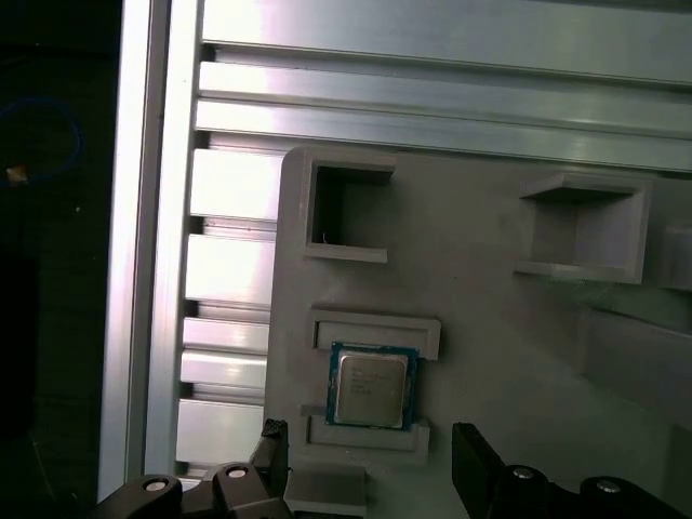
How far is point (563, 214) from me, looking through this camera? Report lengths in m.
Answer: Around 0.191 m.
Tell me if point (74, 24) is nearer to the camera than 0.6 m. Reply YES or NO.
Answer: NO
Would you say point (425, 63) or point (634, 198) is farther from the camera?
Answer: Farther: point (425, 63)
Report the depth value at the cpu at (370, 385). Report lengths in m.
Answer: It's 0.183 m away.
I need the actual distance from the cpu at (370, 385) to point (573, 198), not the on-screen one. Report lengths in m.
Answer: Roughly 0.116 m in a straight line.
